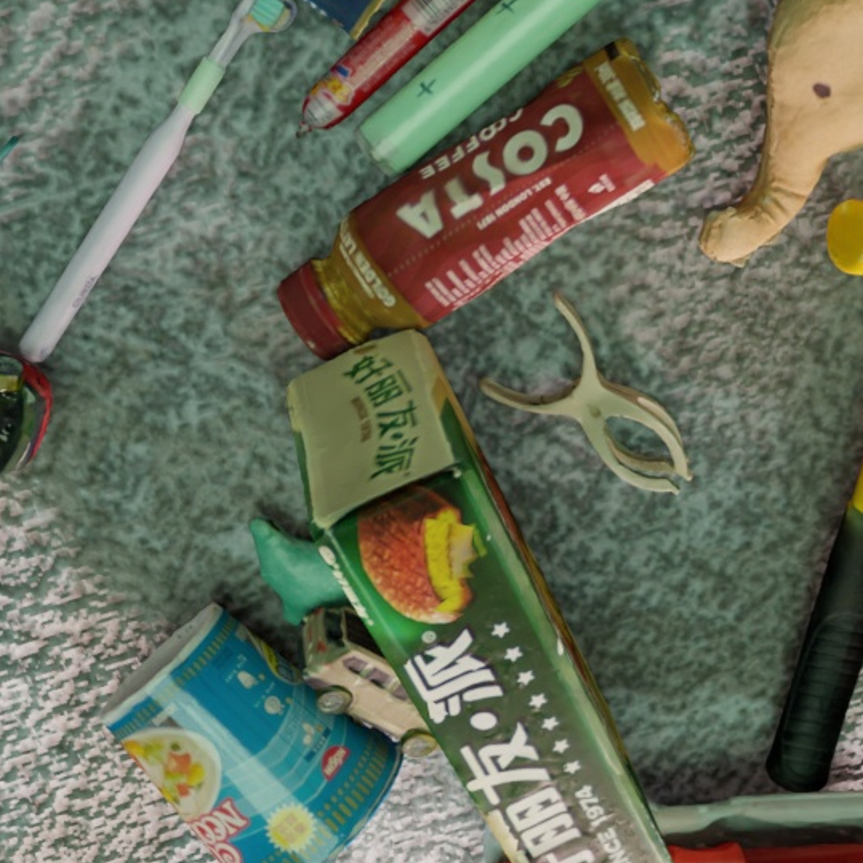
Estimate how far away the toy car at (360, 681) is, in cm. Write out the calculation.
Endpoints: (317, 608), (416, 757)
Real size ~ 8.0 cm
Apparent size = sqrt((416 - 317)**2 + (757 - 608)**2) = 179 px
Focal length ~ 1470 px
Depth = focal length * real size / apparent size = 1470 * 8.0 / 179 = 65.7 cm
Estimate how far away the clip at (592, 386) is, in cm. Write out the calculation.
Endpoints: (555, 294), (677, 492)
Real size ~ 10.2 cm
Apparent size = sqrt((677 - 555)**2 + (492 - 294)**2) = 233 px
Depth = focal length * real size / apparent size = 1470 * 10.2 / 233 = 64.4 cm
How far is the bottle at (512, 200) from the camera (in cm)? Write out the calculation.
Endpoints: (293, 329), (660, 97)
Real size ~ 17.6 cm
Apparent size = sqrt((660 - 293)**2 + (329 - 97)**2) = 434 px
Depth = focal length * real size / apparent size = 1470 * 17.6 / 434 = 59.6 cm
